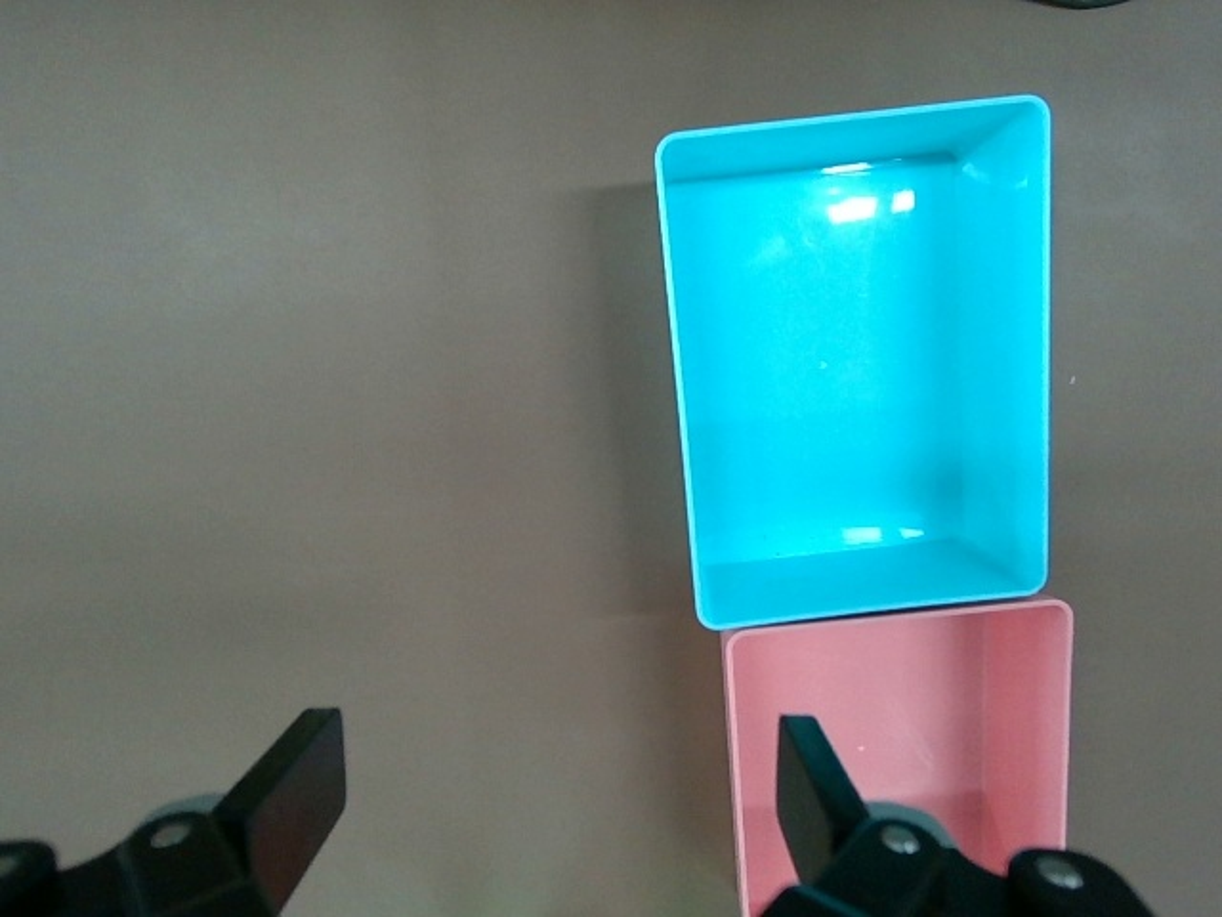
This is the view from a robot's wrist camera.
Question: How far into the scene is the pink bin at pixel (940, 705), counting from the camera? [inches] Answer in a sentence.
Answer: The estimated depth of the pink bin at pixel (940, 705) from the camera is 24.5 inches.

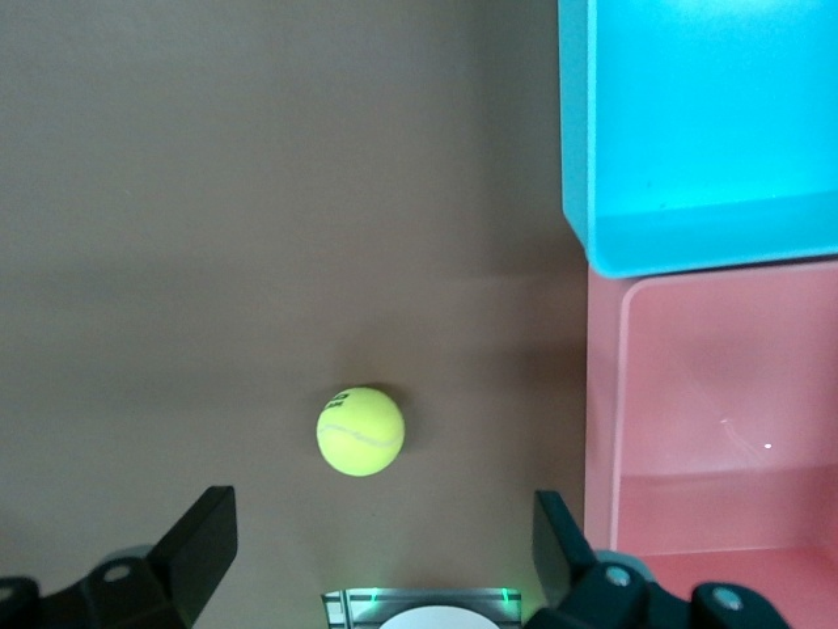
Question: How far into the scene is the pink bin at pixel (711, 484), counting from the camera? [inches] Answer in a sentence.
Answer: The estimated depth of the pink bin at pixel (711, 484) from the camera is 17.4 inches.

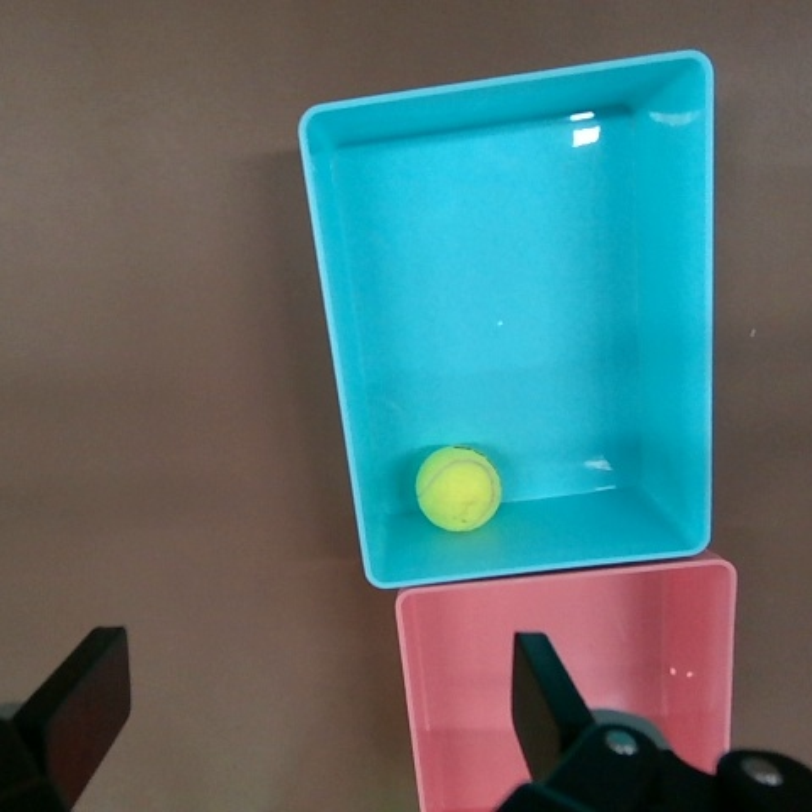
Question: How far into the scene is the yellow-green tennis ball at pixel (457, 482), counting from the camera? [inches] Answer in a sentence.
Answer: The estimated depth of the yellow-green tennis ball at pixel (457, 482) from the camera is 19.4 inches.

